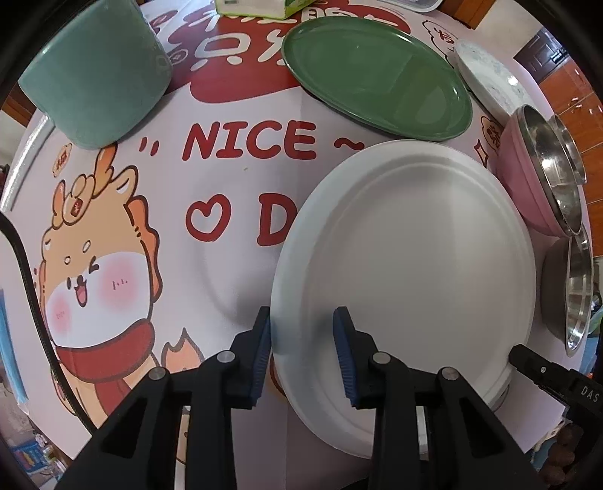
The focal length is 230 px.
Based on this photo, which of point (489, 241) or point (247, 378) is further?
point (489, 241)

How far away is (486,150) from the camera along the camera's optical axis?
153 mm

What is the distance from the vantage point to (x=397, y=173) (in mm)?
128

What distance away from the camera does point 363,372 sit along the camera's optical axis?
0.071 meters

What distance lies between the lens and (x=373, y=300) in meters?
0.129

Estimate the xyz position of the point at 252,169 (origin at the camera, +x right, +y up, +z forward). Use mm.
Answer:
(-30, 55, 137)

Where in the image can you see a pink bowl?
[528, 188]

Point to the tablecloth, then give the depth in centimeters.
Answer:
(225, 188), 13.5 centimeters

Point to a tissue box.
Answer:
(260, 7)

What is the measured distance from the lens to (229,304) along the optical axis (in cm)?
12.9

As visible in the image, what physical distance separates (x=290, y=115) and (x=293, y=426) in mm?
214

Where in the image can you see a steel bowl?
[554,158]

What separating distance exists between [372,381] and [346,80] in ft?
0.646

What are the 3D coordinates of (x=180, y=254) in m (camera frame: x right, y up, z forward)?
(-0.073, 0.001, 0.130)

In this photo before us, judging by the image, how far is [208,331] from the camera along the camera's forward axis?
0.127 metres

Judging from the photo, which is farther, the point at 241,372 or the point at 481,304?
the point at 481,304

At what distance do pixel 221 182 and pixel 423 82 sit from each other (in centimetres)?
20.0

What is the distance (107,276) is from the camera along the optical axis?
0.125m

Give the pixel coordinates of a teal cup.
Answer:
(94,75)

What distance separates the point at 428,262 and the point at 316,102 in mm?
139

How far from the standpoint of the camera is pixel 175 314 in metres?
0.126

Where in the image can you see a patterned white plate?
(490, 78)
